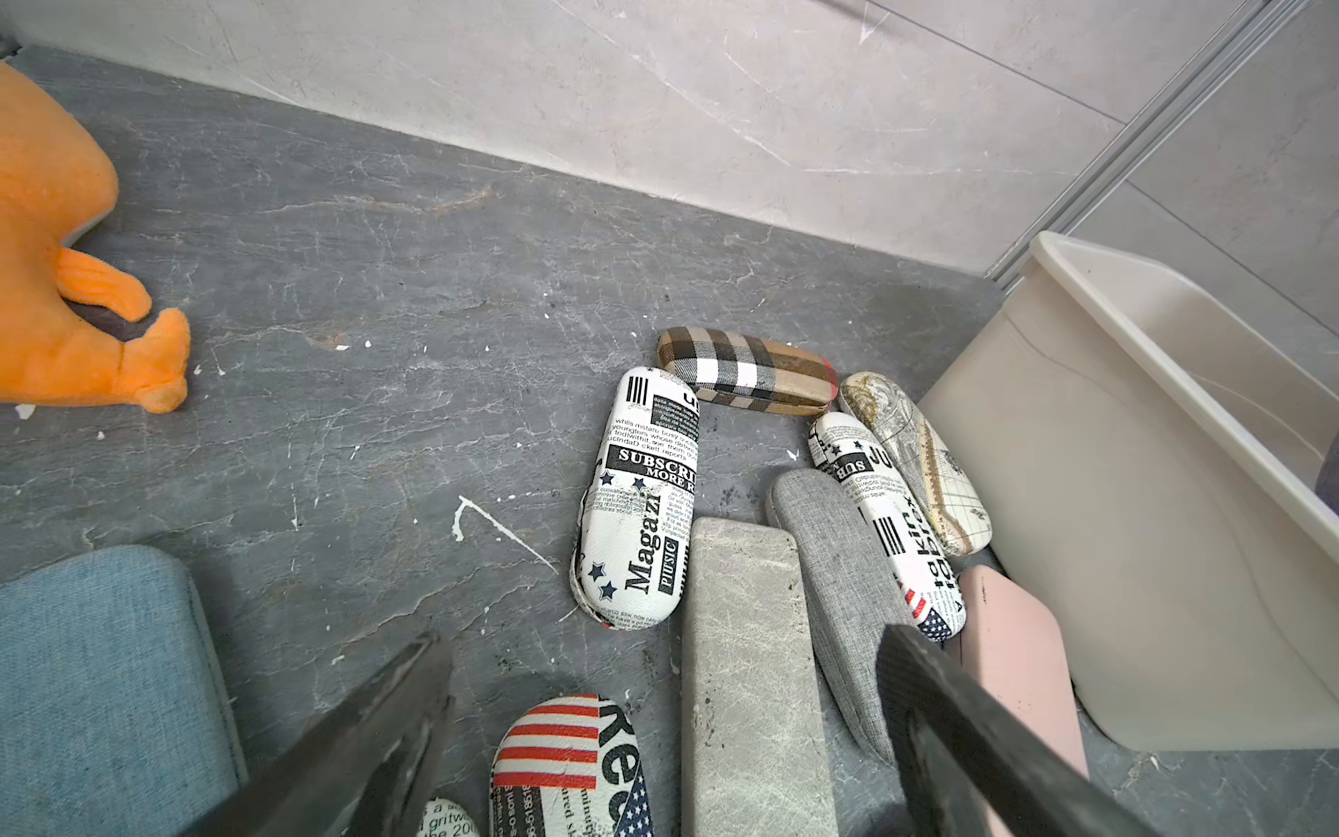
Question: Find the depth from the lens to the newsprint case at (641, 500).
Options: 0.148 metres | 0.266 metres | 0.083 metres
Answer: 0.266 metres

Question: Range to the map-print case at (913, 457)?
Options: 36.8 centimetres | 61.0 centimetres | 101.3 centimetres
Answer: 36.8 centimetres

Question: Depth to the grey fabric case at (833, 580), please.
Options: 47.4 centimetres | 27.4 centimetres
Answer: 27.4 centimetres

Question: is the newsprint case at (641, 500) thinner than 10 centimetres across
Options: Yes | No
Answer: Yes

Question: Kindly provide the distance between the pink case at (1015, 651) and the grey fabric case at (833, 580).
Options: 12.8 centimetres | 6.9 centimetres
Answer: 12.8 centimetres

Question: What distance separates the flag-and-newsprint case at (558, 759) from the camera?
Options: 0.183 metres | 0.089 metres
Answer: 0.183 metres

